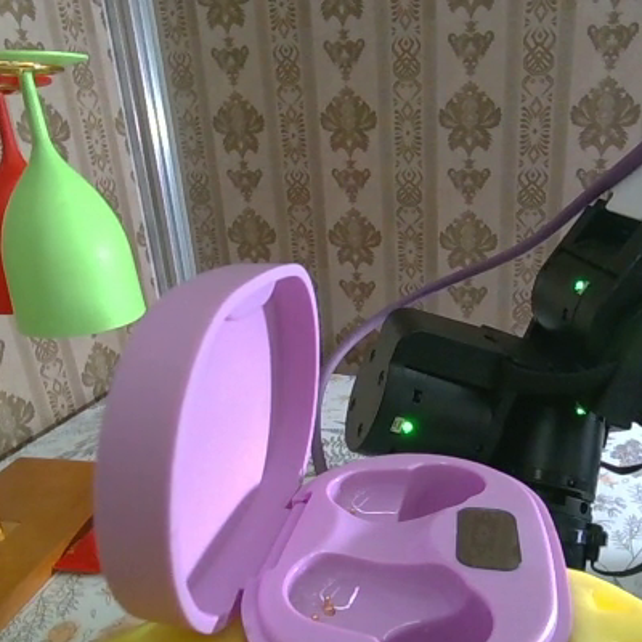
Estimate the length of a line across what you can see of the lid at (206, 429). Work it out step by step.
Physical size ≈ 4.0 cm
Edges: (173, 623), (235, 266)
Apparent size = √((235 − 173)² + (623 − 266)²) = 362 px
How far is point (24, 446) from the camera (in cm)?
65.8
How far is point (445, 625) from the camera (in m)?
0.072
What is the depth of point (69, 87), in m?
0.673
